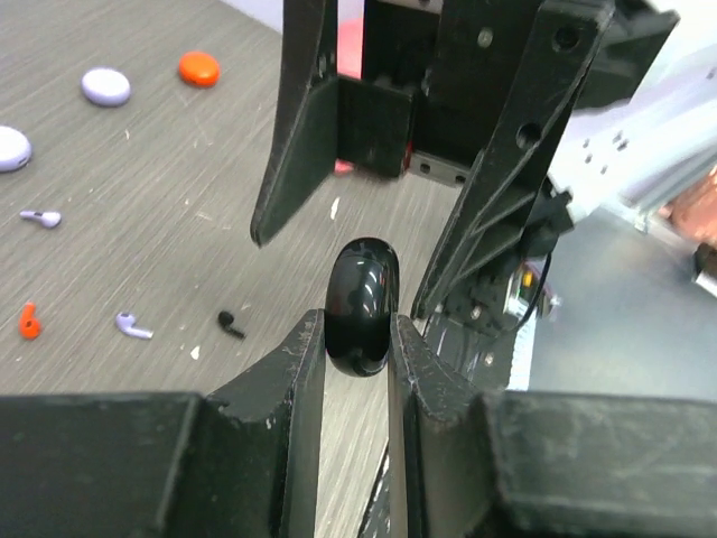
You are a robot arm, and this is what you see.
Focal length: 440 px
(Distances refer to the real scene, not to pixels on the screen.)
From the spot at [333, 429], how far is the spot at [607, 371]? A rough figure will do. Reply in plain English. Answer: The spot at [607, 371] lies at a distance from the spot at [333, 429] of about 35 centimetres.
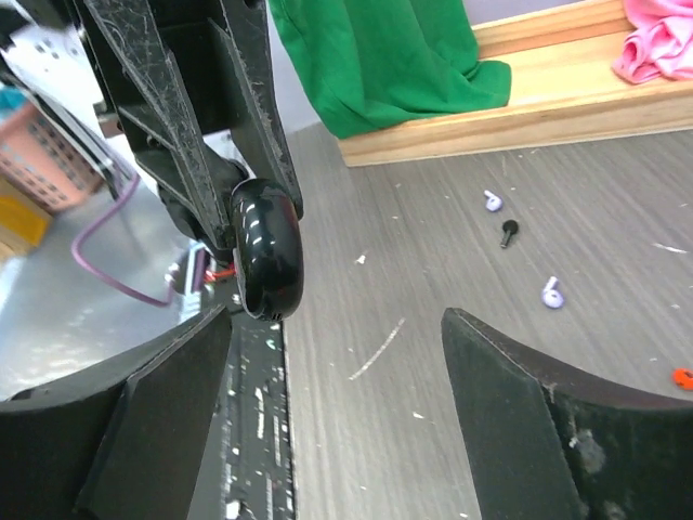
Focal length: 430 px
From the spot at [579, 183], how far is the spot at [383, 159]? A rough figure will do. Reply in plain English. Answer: The spot at [383, 159] lies at a distance from the spot at [579, 183] of about 24 centimetres.
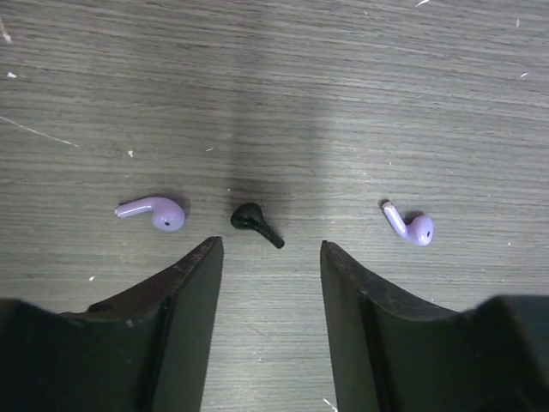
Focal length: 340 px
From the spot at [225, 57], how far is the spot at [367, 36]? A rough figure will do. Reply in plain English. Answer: The spot at [367, 36] lies at a distance from the spot at [225, 57] of about 6 centimetres.
